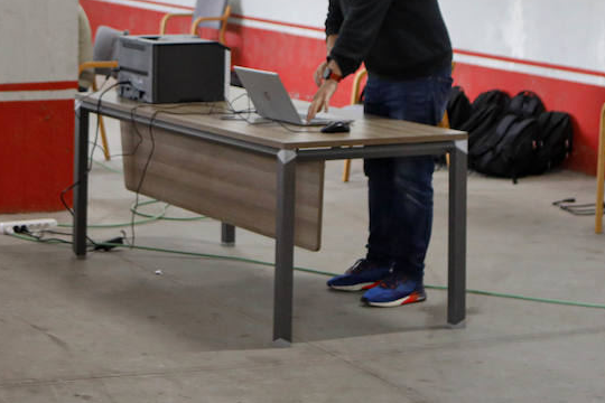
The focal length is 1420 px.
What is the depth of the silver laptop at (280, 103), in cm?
537.9
